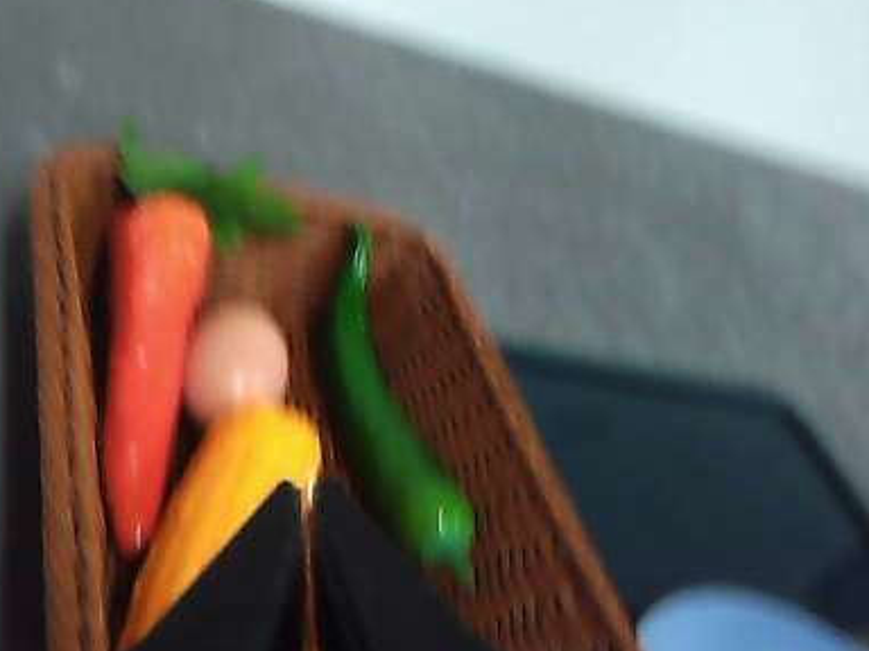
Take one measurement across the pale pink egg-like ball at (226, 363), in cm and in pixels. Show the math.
Real span ≈ 4.0 cm
Endpoints: (187, 370), (285, 353)
Span in the image = sqrt((285 - 187)^2 + (370 - 353)^2) = 99 px
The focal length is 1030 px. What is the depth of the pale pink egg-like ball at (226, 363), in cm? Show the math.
Distance = focal length * real span / span in the image = 1030 * 4.0 / 99 = 41.6 cm
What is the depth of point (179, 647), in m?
0.084
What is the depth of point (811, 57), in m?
0.935
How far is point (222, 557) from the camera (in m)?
0.100
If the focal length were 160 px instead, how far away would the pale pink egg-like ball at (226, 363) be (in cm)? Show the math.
Distance = focal length * real span / span in the image = 160 * 4.0 / 99 = 6.5 cm
